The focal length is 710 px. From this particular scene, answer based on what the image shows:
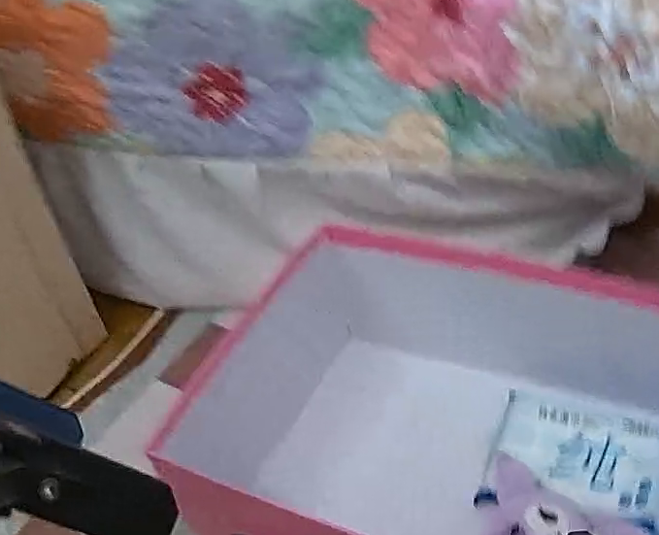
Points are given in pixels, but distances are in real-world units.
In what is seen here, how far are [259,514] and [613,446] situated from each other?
8.49 inches

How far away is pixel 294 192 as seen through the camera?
1.749 ft

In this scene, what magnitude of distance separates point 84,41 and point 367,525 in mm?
384

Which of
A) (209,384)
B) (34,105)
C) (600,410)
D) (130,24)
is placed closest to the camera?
(209,384)

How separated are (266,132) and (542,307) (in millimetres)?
232

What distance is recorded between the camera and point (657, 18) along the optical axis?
298 millimetres

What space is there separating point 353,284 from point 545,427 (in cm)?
15.9

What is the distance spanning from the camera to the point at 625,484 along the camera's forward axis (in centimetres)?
37.4

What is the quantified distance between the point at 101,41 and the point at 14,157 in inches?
3.99

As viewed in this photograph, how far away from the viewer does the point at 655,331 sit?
381 mm

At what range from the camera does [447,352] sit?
0.485 metres

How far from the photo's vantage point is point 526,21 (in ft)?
1.197

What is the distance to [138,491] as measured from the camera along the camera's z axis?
6.10 inches

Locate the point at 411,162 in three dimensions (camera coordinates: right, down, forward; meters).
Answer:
(0.055, -0.074, 0.499)

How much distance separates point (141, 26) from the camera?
1.566 feet

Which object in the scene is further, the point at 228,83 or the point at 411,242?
the point at 228,83

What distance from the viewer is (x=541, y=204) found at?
0.490 m

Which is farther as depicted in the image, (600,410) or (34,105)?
(34,105)

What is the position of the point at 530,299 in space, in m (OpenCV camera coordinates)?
(0.119, 0.018, 0.419)

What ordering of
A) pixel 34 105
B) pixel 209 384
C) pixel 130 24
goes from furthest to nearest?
pixel 34 105, pixel 130 24, pixel 209 384

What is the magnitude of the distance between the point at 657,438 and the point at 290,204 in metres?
0.305

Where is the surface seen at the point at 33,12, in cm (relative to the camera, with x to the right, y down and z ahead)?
(-21.8, -19.3, 47.7)
